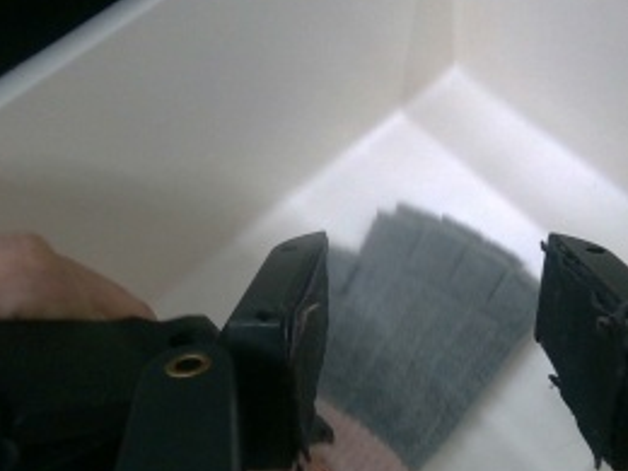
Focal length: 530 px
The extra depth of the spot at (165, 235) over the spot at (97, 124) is 2 inches.
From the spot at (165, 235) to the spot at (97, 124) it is 3 inches.
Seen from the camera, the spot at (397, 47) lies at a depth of 11 inches.
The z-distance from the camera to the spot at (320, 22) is 9 inches.
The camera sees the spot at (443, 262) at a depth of 10 inches.
